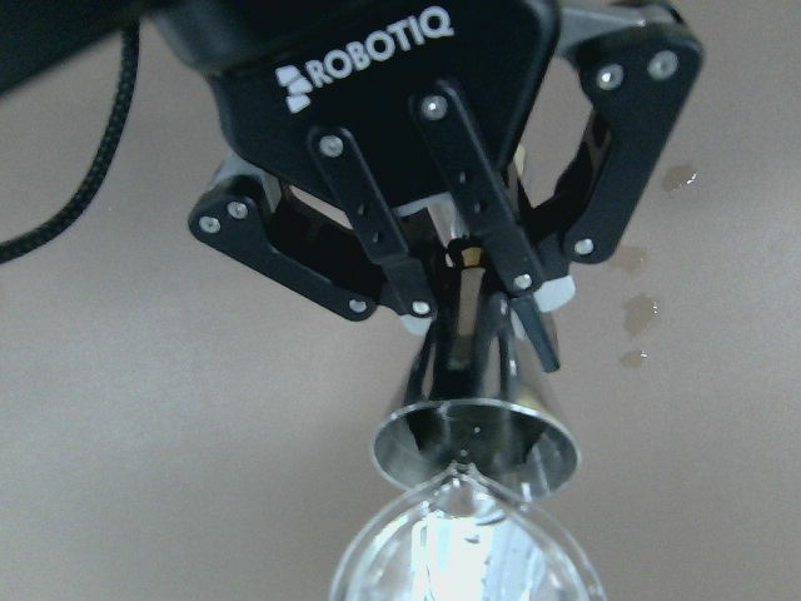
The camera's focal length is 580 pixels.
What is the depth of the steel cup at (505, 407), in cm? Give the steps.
Real size ≈ 4.0 cm
Edges: (413, 364), (574, 440)
Apparent size = √((574 − 413)² + (440 − 364)²) = 178 px
Distance = focal length × real size / apparent size = 580 × 4.0 / 178 = 13.0 cm
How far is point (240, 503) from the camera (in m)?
0.424
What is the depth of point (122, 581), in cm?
46.4
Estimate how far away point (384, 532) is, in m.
0.116
